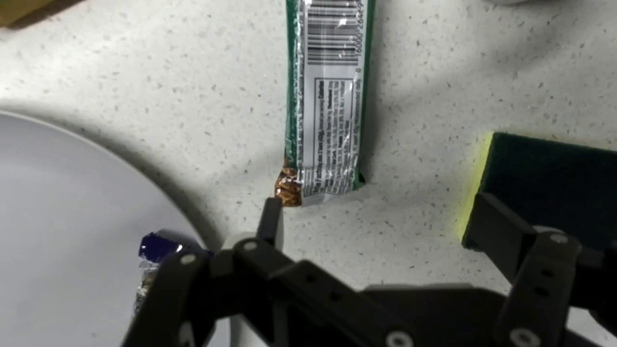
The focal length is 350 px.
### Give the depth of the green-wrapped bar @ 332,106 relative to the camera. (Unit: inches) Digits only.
7.3

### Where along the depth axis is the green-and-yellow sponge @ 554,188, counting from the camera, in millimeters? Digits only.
207

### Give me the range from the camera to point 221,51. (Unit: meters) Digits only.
0.193

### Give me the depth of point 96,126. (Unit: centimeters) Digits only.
20.1

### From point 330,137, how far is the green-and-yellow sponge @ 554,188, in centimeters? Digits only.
13.5

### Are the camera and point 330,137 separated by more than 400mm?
nope

